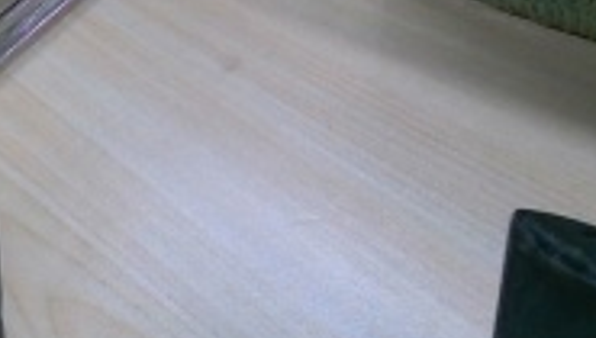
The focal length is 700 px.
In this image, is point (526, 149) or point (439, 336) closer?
point (439, 336)

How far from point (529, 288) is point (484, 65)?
0.095 meters

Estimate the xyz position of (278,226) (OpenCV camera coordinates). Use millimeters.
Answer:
(-5, 14, 164)

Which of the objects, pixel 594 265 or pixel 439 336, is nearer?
pixel 594 265

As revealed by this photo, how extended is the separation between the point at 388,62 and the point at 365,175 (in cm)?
3.5

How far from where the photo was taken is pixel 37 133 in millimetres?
199

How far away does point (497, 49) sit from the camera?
181 millimetres

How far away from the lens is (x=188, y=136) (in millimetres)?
186

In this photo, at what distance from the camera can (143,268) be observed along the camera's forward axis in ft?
0.539

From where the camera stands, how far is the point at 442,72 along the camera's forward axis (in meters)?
0.181

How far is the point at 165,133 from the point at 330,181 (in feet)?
0.162

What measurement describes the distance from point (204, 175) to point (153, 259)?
26 millimetres

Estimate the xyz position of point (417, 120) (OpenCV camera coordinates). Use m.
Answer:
(0.027, -0.011, 0.173)

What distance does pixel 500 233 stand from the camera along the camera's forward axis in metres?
0.152

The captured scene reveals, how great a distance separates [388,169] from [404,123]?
1.4cm

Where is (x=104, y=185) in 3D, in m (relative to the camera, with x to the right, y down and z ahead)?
(-0.052, 0.004, 0.182)

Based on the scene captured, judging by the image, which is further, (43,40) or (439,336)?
(43,40)

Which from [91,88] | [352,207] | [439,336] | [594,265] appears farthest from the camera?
[91,88]

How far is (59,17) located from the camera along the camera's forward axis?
0.751 feet

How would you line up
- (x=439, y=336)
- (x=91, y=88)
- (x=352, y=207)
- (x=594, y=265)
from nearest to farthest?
(x=594, y=265) → (x=439, y=336) → (x=352, y=207) → (x=91, y=88)

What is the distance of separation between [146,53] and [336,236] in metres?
0.089

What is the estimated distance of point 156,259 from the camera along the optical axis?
0.165m

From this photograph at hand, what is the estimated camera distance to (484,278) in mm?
147
